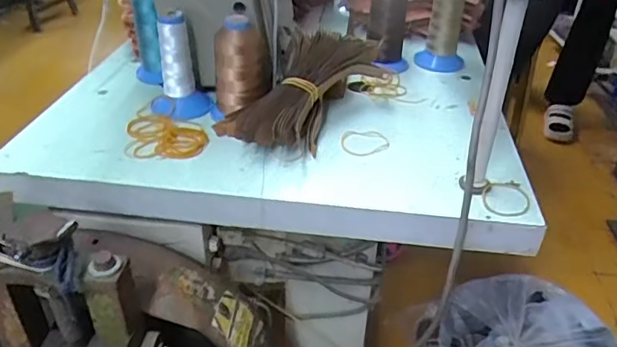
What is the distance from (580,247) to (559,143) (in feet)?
2.24

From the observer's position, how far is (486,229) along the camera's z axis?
1.523 feet

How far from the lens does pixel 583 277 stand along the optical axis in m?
1.49

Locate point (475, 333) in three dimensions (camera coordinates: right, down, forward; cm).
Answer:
(34.3, 32.7, 106.9)

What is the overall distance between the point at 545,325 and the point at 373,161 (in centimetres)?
64.6

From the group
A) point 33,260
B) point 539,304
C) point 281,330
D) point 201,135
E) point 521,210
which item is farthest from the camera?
point 539,304

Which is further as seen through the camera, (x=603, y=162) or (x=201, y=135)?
(x=603, y=162)

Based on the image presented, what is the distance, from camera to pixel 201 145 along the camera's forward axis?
54.9 centimetres

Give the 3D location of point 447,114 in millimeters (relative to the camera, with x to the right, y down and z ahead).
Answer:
(170, -73, 639)

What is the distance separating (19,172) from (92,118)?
113 millimetres

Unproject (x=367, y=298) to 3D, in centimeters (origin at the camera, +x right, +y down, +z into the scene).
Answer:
(7.7, 16.3, 67.8)

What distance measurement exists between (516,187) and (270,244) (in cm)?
26.7

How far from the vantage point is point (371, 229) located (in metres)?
0.48

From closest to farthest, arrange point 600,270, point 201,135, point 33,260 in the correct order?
point 33,260, point 201,135, point 600,270

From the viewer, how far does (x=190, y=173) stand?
505mm

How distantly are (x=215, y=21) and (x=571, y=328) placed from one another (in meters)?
0.85

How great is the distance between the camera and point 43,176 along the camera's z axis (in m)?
0.50

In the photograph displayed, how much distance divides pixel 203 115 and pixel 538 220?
363mm

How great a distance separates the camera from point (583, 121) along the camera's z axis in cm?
217.7

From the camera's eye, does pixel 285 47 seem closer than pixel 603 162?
Yes

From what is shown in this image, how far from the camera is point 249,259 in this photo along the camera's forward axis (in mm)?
597

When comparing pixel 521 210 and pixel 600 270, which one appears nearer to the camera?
pixel 521 210

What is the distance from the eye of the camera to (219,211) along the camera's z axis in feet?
1.62
